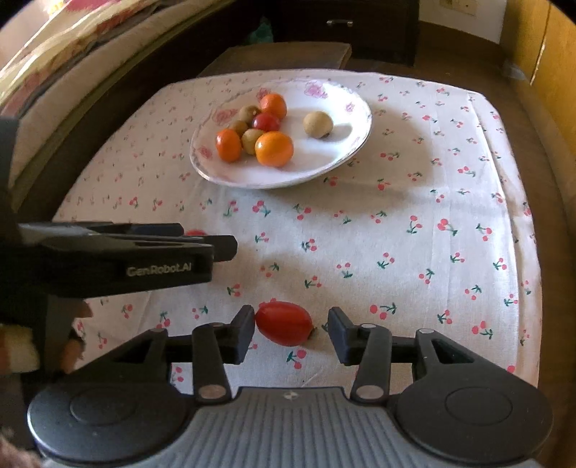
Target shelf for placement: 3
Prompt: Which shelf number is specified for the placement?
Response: The specified placement is shelf number 3.

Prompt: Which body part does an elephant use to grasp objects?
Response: Its trunk.

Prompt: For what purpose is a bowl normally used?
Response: A bowl is normally used to hold or serve food.

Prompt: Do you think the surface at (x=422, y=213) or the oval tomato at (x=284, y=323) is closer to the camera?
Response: the oval tomato at (x=284, y=323)

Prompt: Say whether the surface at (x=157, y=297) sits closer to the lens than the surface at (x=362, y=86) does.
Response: yes

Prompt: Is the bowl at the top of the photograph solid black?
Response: No, the bowl is white.

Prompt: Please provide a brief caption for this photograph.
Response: A black robotic gripper reaches for a small item on a table covered with a floral cloth.

